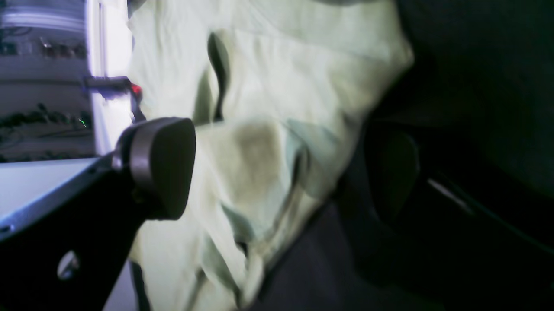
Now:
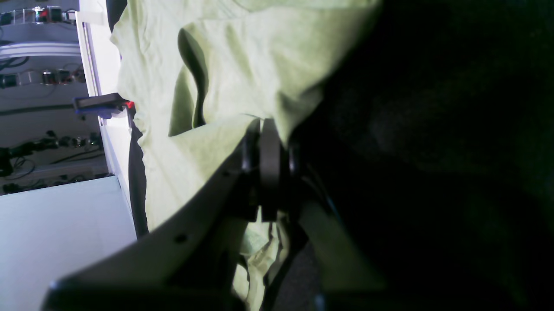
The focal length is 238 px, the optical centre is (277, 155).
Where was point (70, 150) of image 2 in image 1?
[58, 126]
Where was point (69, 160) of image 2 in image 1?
[57, 137]
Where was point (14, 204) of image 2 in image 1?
out of view
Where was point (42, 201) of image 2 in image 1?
[24, 176]
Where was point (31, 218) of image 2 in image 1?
[11, 191]
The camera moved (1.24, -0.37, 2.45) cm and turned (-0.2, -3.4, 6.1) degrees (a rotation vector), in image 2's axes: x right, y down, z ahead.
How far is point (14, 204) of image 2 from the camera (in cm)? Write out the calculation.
Same point in image 1: out of view, so can't triangulate
Depth by eye: about 59.9 cm
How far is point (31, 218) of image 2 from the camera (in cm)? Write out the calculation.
Same point in image 1: (11, 191)
Lens distortion: too large to triangulate
Depth by eye: about 60.1 cm
